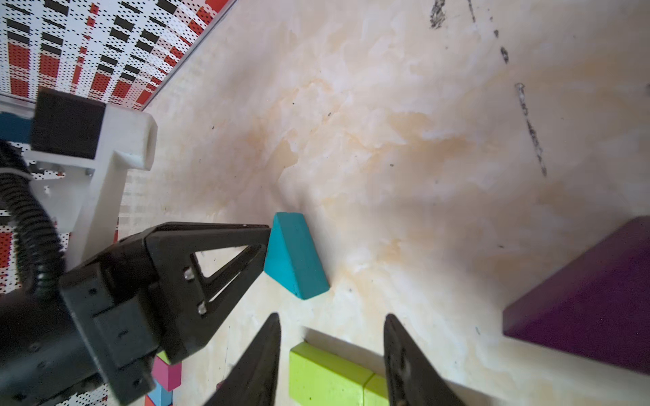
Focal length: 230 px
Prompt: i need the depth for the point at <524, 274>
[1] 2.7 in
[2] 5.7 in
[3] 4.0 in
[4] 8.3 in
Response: [3]

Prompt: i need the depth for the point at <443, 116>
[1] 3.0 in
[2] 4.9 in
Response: [2]

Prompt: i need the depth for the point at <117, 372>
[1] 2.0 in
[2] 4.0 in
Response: [2]

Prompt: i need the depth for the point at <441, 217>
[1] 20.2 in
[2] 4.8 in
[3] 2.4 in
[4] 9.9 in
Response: [2]

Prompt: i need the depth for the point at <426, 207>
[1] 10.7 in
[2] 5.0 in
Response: [2]

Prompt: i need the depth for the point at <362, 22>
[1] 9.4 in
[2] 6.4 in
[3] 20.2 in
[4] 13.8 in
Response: [2]

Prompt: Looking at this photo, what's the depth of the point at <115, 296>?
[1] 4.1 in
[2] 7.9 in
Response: [1]

